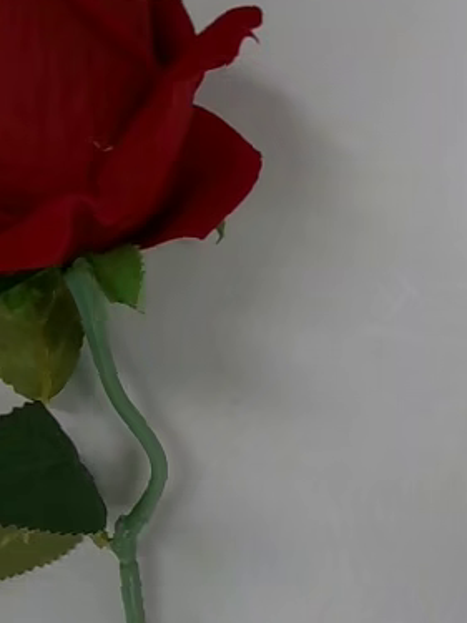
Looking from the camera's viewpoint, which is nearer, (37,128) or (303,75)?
(37,128)

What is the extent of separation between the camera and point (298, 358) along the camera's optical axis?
0.177m

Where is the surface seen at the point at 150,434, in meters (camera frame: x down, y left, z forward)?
(0.035, 0.023, 0.182)

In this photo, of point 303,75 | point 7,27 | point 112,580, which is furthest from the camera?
point 112,580

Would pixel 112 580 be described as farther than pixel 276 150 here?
Yes

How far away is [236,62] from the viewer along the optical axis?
0.169m

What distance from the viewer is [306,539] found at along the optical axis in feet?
0.605

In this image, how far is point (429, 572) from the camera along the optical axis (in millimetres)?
180

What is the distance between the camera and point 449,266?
0.549 ft

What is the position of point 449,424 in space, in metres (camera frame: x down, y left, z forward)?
(0.031, -0.059, 0.173)

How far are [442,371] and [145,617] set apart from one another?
0.118 m

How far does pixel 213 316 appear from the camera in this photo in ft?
0.589

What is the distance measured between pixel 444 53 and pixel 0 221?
112 mm

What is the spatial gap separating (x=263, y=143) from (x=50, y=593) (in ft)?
0.492

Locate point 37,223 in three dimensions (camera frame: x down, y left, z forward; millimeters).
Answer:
(-14, 32, 111)

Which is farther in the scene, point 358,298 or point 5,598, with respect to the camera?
point 5,598

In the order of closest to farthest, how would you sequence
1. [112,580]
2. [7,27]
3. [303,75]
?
[7,27] → [303,75] → [112,580]

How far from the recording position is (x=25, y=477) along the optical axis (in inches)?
5.57

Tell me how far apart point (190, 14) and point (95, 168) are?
0.236 ft

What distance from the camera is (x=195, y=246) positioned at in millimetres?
178

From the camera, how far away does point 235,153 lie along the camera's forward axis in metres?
0.144

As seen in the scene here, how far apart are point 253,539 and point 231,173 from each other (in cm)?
10.6
